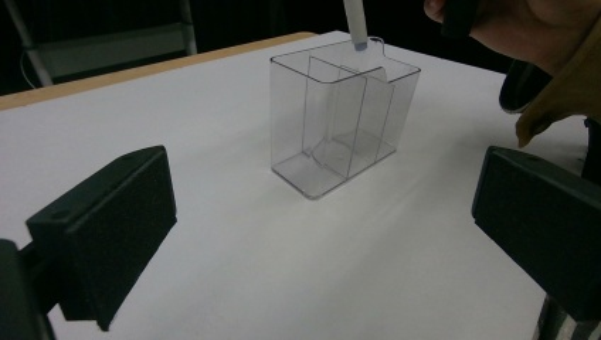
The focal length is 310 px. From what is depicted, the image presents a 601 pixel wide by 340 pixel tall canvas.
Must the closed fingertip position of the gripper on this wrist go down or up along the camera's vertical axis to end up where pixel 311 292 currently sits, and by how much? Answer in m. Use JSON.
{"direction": "down", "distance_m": 0.074}

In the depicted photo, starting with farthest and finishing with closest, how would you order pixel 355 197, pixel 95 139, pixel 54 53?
pixel 54 53, pixel 95 139, pixel 355 197

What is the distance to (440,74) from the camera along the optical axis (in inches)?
20.65

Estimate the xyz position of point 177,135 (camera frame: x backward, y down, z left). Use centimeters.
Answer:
(-33.0, -3.8, 13.2)

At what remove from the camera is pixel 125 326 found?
0.17 m

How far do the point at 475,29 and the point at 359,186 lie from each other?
180mm

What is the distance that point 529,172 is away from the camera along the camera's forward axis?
0.07 metres

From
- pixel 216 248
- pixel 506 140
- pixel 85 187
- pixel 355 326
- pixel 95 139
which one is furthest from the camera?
pixel 506 140

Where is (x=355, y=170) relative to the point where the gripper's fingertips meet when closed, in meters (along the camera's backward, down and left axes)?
(-0.173, -0.002, -0.040)

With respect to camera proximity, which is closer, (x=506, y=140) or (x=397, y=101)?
(x=397, y=101)

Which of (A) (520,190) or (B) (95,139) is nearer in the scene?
(A) (520,190)

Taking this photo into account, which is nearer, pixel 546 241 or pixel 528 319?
pixel 546 241

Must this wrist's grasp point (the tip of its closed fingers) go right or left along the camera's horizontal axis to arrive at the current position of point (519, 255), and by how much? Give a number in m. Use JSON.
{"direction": "right", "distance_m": 0.044}

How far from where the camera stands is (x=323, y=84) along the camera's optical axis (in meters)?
0.20

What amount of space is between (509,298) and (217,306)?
182 millimetres

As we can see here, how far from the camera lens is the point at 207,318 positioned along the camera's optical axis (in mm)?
176

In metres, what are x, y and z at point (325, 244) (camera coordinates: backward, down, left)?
(-0.223, 0.054, -0.018)

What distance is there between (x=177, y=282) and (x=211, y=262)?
24 mm

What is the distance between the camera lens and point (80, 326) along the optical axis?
0.17 metres

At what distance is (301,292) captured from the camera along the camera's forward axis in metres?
0.19

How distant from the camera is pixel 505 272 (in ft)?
0.69

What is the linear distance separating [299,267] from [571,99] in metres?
0.27

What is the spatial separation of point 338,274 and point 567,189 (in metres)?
0.16

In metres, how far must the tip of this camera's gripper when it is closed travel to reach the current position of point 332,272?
0.11

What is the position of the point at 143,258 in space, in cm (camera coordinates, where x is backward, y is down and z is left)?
(-7.1, 2.0, 3.6)

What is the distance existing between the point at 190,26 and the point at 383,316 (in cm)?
193.0

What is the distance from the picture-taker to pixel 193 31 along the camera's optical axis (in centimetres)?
179.8
